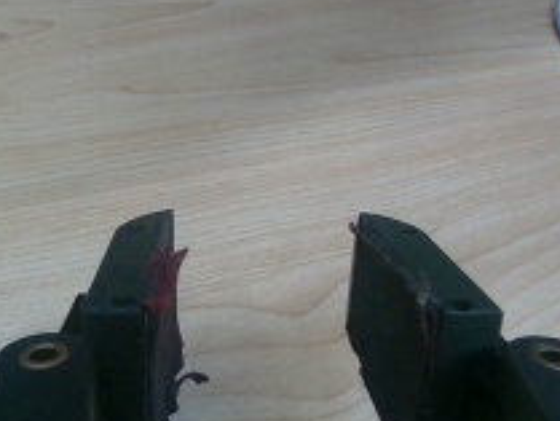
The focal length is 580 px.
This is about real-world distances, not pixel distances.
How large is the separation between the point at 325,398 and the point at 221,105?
0.385 ft

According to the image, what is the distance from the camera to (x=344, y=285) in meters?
0.173

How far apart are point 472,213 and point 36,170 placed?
0.476ft

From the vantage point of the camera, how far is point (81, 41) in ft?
0.760

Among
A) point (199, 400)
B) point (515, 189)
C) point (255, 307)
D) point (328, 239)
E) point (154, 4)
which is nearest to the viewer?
point (199, 400)

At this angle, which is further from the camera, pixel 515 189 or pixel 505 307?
pixel 515 189

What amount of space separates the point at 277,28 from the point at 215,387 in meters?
0.171

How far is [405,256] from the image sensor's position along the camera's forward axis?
0.303ft

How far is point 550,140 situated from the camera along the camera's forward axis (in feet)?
0.781

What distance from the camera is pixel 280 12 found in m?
0.271

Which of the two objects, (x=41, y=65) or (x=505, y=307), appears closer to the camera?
(x=505, y=307)

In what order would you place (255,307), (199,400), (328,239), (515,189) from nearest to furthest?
(199,400), (255,307), (328,239), (515,189)

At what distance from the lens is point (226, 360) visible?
15.0 centimetres

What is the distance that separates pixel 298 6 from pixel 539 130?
11.7cm

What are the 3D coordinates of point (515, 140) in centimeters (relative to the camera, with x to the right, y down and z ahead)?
(8.8, -2.6, 23.4)

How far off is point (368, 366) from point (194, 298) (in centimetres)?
7.3

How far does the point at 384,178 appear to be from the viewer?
207 millimetres

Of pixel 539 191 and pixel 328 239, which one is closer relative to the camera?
pixel 328 239

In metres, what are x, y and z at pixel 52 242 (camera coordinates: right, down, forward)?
(-0.067, 0.009, 0.164)

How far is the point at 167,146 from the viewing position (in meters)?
0.200

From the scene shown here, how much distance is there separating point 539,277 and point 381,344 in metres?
0.115

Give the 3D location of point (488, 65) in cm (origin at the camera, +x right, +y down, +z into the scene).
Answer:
(8.9, -6.2, 26.8)

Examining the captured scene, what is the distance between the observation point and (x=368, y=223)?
10.5 centimetres
